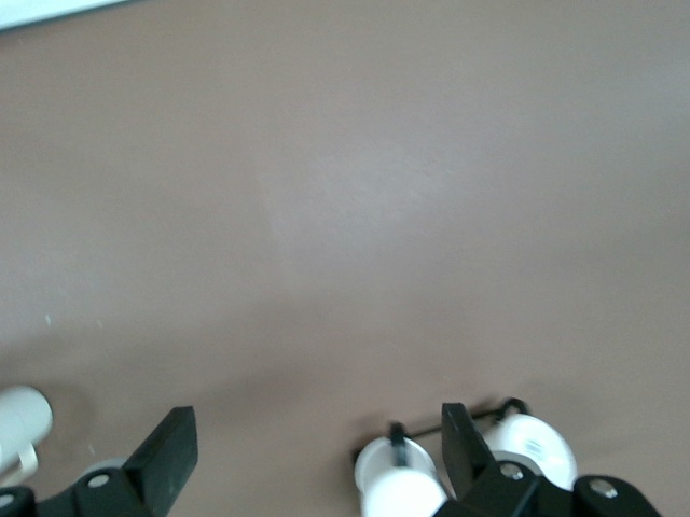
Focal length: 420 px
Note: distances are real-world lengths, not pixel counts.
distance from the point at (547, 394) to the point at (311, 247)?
39.4 centimetres
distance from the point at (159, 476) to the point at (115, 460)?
54.4 centimetres
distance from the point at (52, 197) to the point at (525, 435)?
64.8 centimetres
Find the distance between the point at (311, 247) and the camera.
56.0 centimetres
